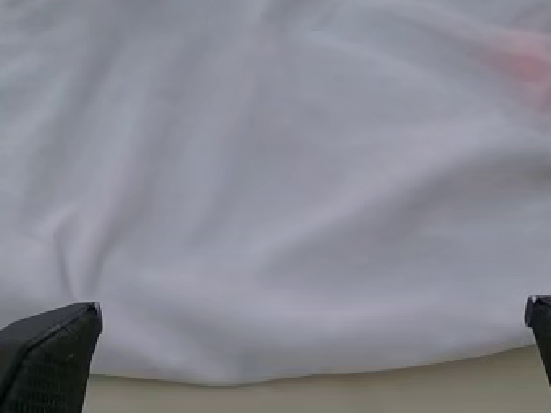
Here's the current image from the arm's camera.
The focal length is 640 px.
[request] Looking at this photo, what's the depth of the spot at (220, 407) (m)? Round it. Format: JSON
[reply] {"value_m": 0.22}
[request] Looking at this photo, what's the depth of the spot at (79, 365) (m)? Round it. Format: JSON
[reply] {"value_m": 0.09}
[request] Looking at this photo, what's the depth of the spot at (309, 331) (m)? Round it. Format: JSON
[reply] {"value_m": 0.23}
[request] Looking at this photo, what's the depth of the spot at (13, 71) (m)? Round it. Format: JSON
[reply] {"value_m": 0.27}
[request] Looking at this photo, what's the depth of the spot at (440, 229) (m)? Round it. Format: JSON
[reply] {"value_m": 0.26}
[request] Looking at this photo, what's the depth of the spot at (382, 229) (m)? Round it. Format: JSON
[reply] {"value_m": 0.26}
